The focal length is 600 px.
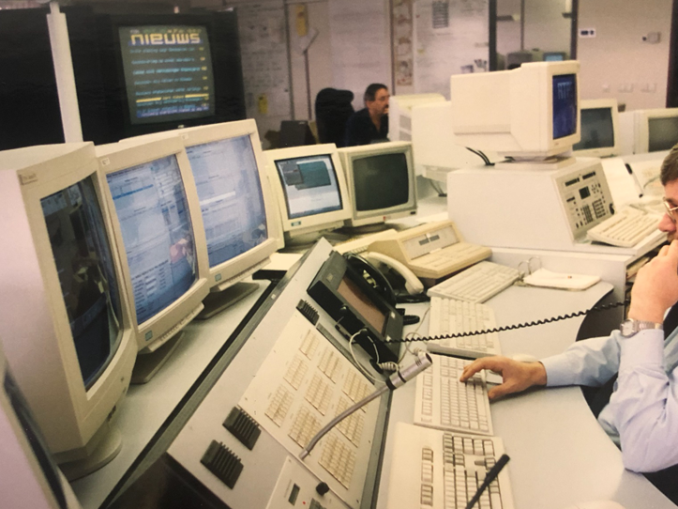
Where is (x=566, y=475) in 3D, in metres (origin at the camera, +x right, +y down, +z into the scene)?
(0.41, 0.39, 1.09)

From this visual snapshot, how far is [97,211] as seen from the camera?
1039 millimetres

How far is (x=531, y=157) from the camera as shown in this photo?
2374 millimetres

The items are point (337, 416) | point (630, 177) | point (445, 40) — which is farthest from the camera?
point (445, 40)

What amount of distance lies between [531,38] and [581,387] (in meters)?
5.13

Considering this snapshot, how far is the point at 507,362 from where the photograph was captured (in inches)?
54.7

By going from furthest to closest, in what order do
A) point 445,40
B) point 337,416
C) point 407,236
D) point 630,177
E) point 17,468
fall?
1. point 445,40
2. point 630,177
3. point 407,236
4. point 337,416
5. point 17,468

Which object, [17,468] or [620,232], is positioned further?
[620,232]

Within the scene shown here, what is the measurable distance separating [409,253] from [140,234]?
3.67 ft

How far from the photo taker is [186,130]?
1.50 meters

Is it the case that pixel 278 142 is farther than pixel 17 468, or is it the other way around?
pixel 278 142

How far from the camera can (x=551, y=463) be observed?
113cm

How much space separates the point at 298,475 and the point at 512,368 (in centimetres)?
67

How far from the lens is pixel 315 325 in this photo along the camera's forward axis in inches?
50.5

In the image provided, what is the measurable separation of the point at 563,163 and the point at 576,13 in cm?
416

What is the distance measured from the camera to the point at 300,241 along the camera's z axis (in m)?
2.48

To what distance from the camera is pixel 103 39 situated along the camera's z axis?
3.15 meters

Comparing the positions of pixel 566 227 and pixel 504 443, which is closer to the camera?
pixel 504 443

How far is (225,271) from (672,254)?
1.05 metres

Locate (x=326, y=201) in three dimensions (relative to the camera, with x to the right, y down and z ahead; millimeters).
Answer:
(-51, -218, 2484)

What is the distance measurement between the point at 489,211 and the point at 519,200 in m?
0.12

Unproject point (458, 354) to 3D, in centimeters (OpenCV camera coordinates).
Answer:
(31, 26, 158)

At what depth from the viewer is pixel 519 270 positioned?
225cm
